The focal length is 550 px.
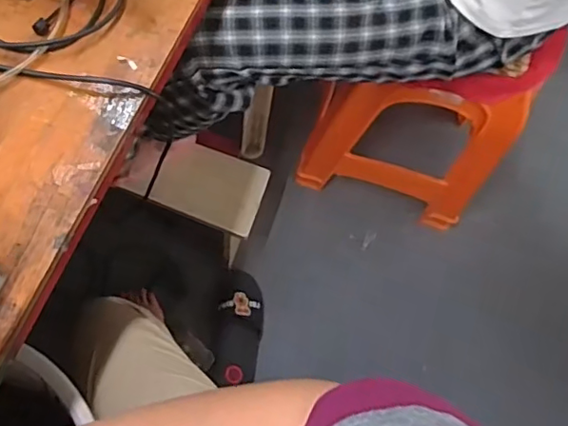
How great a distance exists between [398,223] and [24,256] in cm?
97.5

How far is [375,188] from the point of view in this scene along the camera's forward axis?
1309 mm

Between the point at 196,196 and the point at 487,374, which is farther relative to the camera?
the point at 487,374

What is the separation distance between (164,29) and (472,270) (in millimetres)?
980

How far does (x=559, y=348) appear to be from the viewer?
1.33 meters

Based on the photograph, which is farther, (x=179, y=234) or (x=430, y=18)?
(x=179, y=234)

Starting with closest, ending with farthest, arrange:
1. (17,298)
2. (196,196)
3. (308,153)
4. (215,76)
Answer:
(17,298) < (215,76) < (196,196) < (308,153)

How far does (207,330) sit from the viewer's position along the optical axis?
116.3 centimetres

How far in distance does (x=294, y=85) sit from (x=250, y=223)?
13.90 inches

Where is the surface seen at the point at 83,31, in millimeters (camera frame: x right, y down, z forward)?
(-207, -187, 526)

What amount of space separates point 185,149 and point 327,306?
457 millimetres

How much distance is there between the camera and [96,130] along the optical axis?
49.2cm

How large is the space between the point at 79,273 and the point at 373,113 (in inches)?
26.39

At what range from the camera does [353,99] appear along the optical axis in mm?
1040

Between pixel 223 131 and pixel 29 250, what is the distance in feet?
2.75

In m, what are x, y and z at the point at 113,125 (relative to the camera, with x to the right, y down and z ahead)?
(-0.160, -0.081, 0.498)

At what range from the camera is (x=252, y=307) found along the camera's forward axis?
1155 millimetres

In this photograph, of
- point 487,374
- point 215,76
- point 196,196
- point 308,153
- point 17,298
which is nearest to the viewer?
point 17,298

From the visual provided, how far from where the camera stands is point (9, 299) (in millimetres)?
428

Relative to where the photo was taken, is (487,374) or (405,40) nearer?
(405,40)

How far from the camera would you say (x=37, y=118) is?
482 mm

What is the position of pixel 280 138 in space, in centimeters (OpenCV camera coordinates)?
(-1.3, -17.3, 128.4)

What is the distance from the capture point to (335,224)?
50.77 inches
